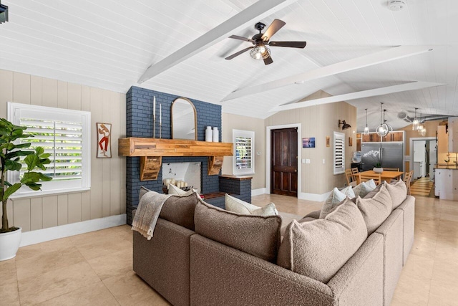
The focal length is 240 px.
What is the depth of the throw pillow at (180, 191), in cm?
251.1
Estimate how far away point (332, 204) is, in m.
2.176
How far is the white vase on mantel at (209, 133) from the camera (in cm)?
514.8
